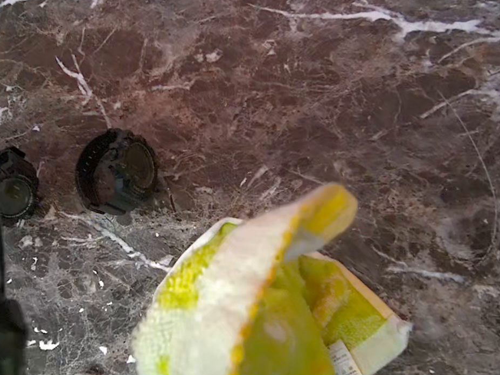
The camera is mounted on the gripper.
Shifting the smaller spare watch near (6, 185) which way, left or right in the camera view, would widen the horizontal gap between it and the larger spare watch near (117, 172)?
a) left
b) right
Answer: a
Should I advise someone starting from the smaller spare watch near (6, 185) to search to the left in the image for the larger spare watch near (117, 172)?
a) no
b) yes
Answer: a
